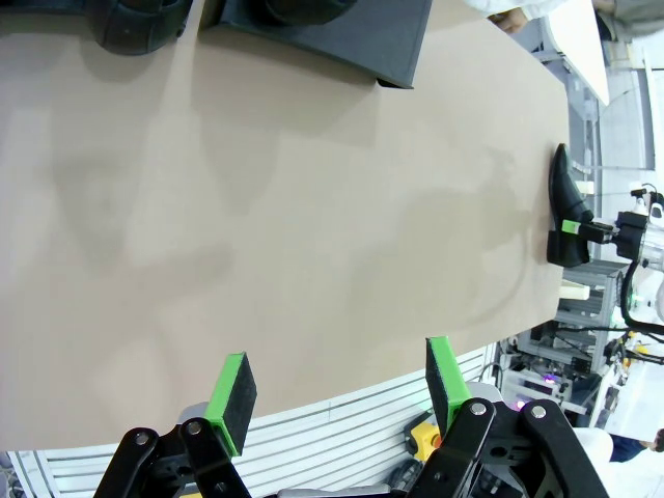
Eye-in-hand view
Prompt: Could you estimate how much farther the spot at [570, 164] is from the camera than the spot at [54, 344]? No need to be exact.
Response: 46 cm

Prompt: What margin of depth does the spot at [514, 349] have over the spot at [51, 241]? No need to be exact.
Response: 236 cm

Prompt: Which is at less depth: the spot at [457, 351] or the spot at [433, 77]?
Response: the spot at [433, 77]

